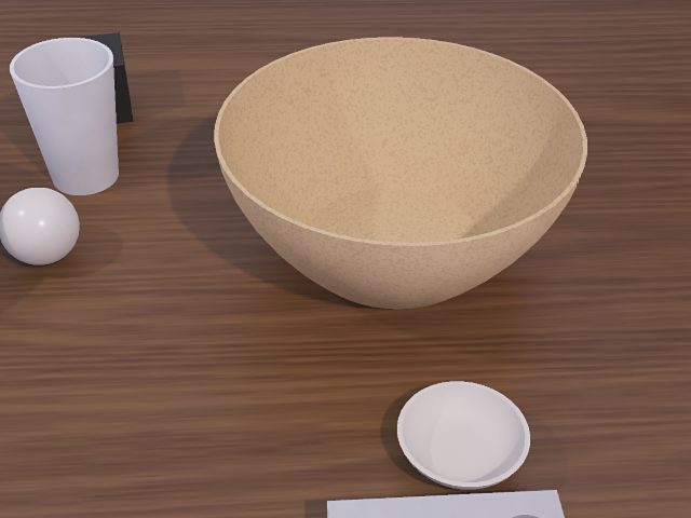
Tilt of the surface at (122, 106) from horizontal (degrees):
90
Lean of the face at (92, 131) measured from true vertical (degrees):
6
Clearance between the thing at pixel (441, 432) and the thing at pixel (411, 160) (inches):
2
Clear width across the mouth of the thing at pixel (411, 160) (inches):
10
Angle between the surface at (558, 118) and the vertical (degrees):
11
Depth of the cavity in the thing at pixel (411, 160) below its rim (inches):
4
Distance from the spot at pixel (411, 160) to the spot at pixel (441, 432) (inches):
10
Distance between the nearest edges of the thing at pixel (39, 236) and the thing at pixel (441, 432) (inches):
11
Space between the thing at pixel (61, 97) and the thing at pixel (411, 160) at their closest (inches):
4
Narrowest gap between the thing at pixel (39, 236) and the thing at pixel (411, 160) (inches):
5
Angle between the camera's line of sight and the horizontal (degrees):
41
